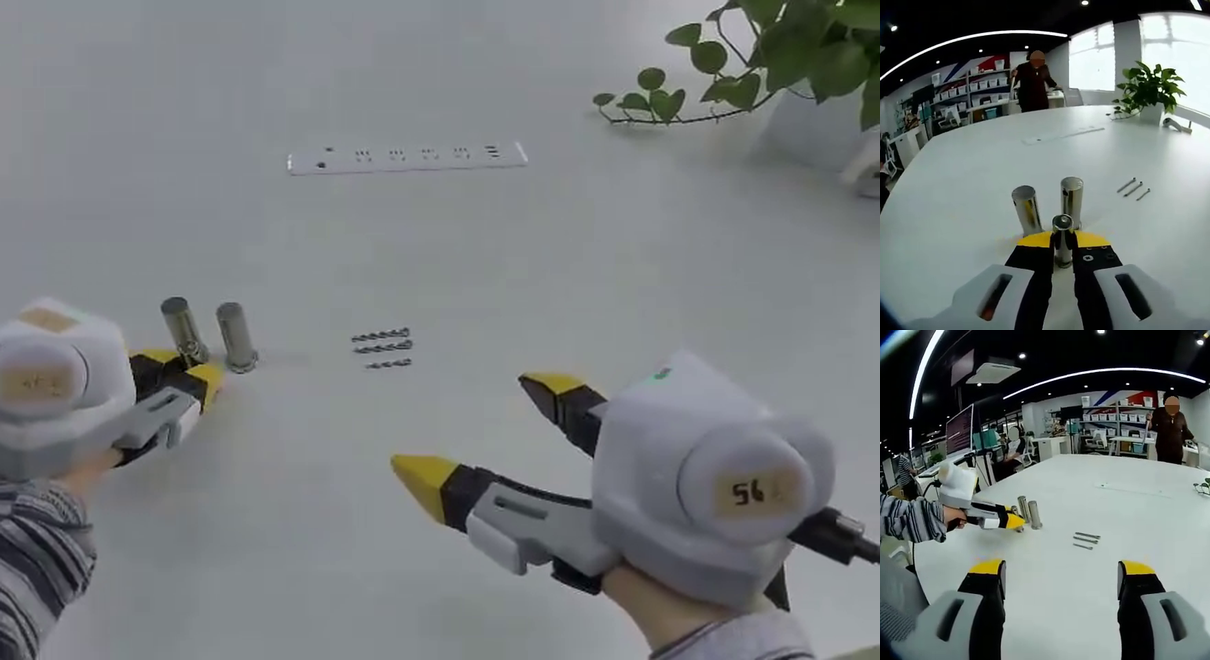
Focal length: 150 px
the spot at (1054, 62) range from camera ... 422 centimeters
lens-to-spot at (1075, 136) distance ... 42 centimeters
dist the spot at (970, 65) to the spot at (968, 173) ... 556 centimeters
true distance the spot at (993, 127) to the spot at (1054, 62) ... 501 centimeters
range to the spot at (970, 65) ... 374 centimeters
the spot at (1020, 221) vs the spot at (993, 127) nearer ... The spot at (1020, 221)
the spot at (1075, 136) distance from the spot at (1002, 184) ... 27 centimeters
